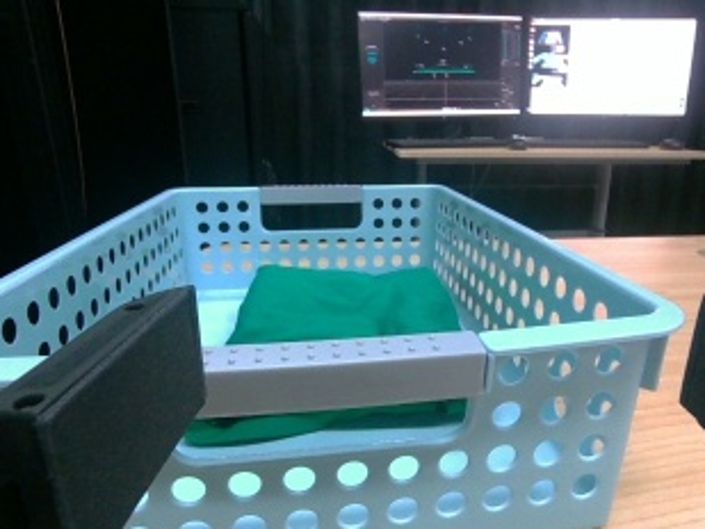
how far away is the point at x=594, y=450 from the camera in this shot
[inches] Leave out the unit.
6.2

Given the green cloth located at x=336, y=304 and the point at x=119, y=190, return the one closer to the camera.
green cloth located at x=336, y=304

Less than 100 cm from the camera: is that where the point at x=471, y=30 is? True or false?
false

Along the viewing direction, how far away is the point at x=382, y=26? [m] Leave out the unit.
1.709

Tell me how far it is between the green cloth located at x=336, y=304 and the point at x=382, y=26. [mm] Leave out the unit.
1642

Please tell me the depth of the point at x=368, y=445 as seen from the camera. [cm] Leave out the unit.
14.3

